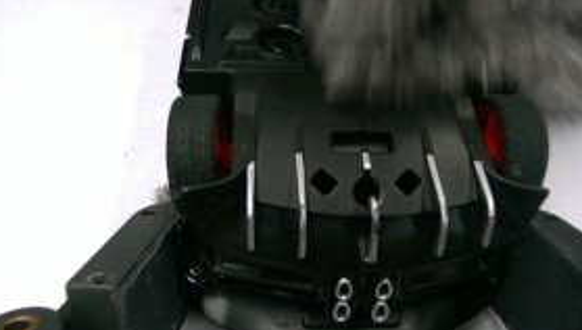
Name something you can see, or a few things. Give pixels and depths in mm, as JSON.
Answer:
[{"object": "black toy car", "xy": [366, 153], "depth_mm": 74}]

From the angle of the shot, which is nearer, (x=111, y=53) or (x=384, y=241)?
(x=384, y=241)

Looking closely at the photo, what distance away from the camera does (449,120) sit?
79mm

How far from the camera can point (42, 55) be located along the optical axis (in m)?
0.140

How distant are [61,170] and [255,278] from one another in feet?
0.235

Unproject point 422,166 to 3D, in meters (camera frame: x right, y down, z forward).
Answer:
(0.021, 0.000, 0.073)

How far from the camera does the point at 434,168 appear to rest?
0.236 feet

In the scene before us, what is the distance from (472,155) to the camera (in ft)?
0.246

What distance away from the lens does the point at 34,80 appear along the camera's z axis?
0.135m

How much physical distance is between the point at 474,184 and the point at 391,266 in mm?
19

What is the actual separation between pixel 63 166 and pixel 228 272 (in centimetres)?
6.8

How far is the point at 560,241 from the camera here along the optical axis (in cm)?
7.0

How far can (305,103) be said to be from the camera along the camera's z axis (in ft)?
0.261

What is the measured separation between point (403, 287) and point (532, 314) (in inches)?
0.86

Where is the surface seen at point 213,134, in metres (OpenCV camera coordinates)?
(-0.013, -0.005, 0.078)

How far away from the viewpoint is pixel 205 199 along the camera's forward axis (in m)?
0.072

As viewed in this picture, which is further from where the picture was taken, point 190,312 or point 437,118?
point 190,312

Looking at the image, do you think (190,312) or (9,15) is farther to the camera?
(9,15)
